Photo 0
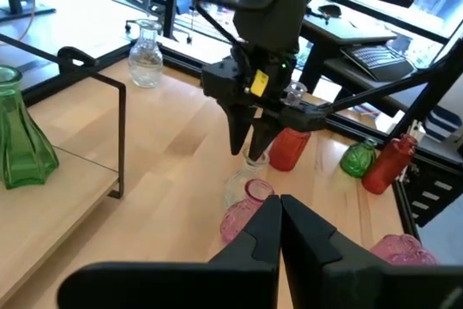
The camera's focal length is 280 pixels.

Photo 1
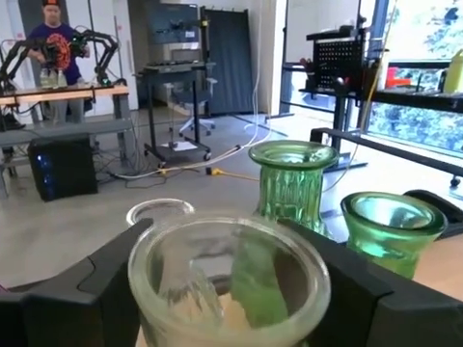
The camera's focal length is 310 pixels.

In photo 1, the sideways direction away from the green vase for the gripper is left.
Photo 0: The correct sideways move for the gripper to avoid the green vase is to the right.
